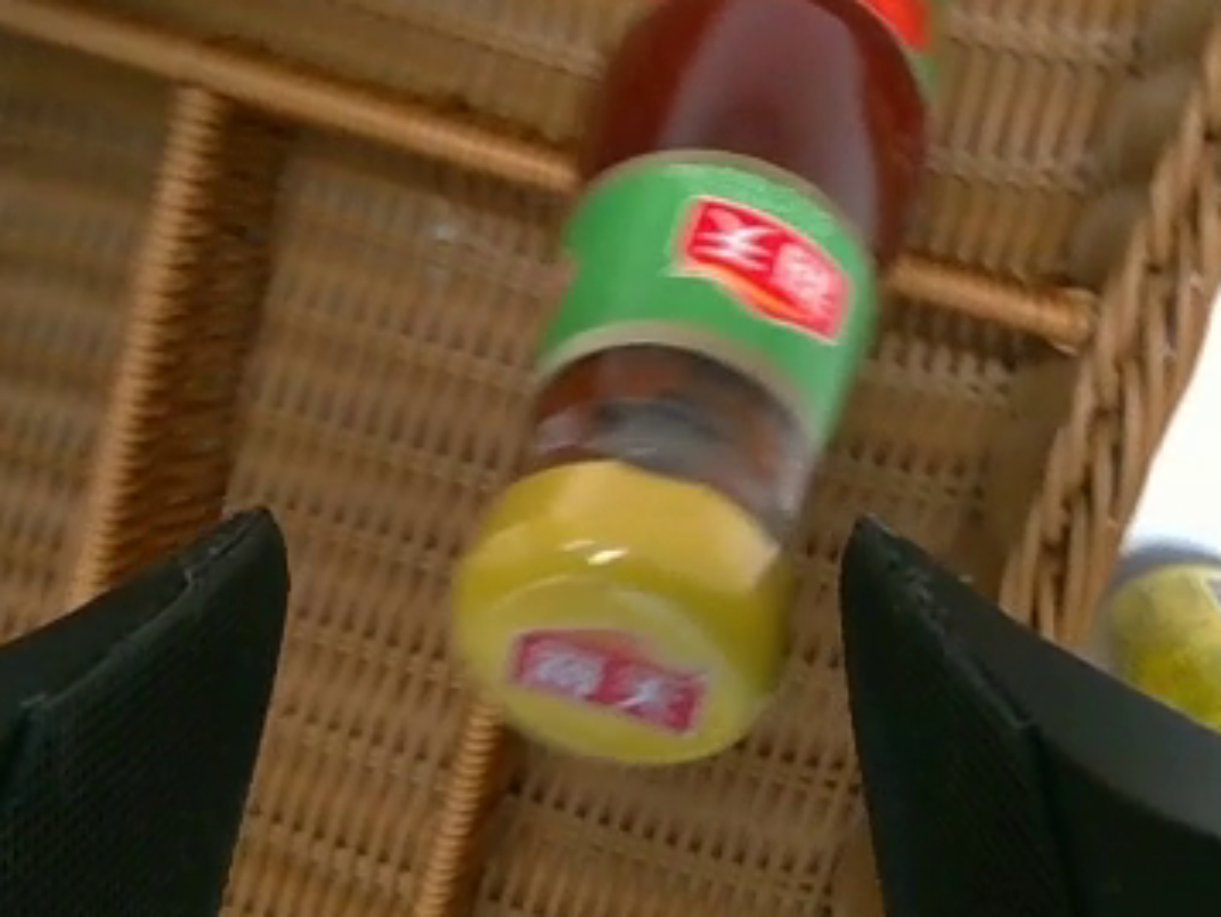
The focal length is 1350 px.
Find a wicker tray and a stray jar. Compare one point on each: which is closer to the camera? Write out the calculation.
Wicker tray: pixel (117, 176), depth ≈ 31.1 cm
Stray jar: pixel (757, 124), depth ≈ 16.9 cm
Compare the depths: 16.9 < 31.1
Answer: stray jar
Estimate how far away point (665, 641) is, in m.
0.125
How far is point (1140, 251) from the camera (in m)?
0.234
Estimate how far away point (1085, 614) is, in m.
0.248
